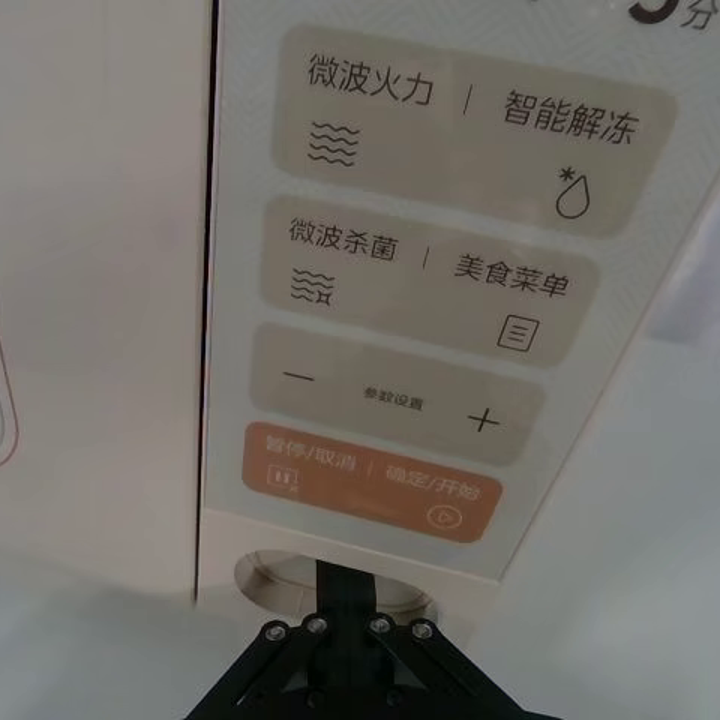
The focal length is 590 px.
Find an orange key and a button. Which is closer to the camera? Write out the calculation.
Orange key: pixel (371, 480), depth: about 13.6 cm
Button: pixel (287, 573), depth: about 17.7 cm
Comparison: 13.6 < 17.7
Answer: orange key
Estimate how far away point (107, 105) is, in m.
0.100
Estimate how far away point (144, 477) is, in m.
0.153
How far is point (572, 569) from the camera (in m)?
0.237
